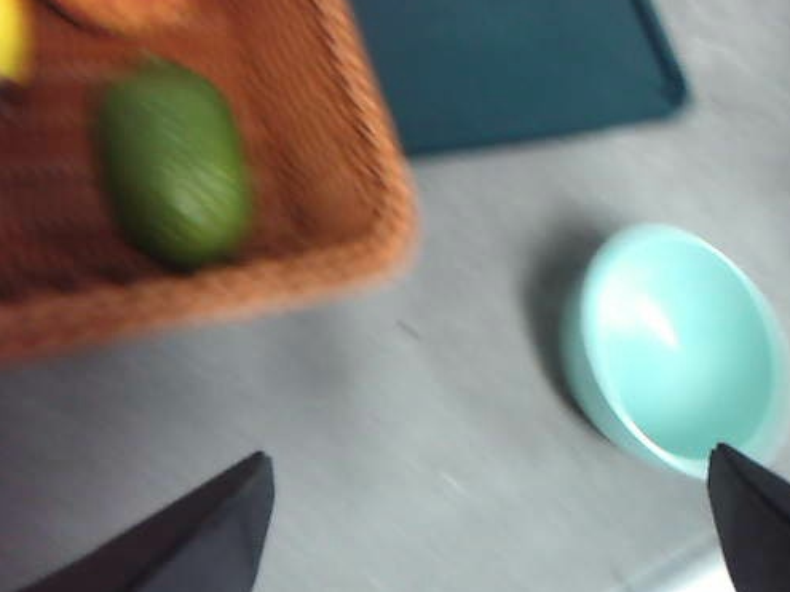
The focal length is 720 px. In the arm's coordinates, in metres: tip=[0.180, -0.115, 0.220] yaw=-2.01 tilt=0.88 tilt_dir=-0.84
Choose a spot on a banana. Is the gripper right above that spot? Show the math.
Banana: pixel (0, 15)
Where the gripper would land: (285, 562)
Offset right in the image ≈ -0.132 m
Offset up in the image ≈ 0.177 m
Image right, in the arm's axes = (cos(yaw), sin(yaw)) = (cos(-2.01), sin(-2.01)) = (-0.425, -0.905)
Image up, in the arm's axes = (-sin(yaw), cos(yaw)) = (0.905, -0.425)
Move = offset right · image right + offset up · image up = -0.132 · (-0.425, -0.905) + 0.177 · (0.905, -0.425) = (0.216, 0.044) m
Target = tip + move = (0.180, -0.115) + (0.216, 0.044) = (0.396, -0.071) m
Length of the move = √(0.216² + 0.044²) = 0.220 m
Lined up (within 0.02 m)? 0.220 ≥ 0.02, so no
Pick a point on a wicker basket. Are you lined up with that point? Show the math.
Wicker basket: pixel (324, 169)
Where the gripper would land: (285, 562)
Offset right in the image ≈ -0.009 m, ignoring height (the point only appears right of the landing spot because of the viewpoint)
Offset up in the image ≈ 0.157 m
Image right, in the arm's axes = (cos(yaw), sin(yaw)) = (cos(-2.01), sin(-2.01)) = (-0.425, -0.905)
Image up, in the arm's axes = (-sin(yaw), cos(yaw)) = (0.905, -0.425)
Move = offset right · image right + offset up · image up = -0.009 · (-0.425, -0.905) + 0.157 · (0.905, -0.425) = (0.146, -0.059) m
Target = tip + move = (0.180, -0.115) + (0.146, -0.059) = (0.326, -0.174) m
Length of the move = √(0.146² + (-0.059)²) = 0.157 m
Lined up (within 0.02 m)? 0.157 ≥ 0.02, so no
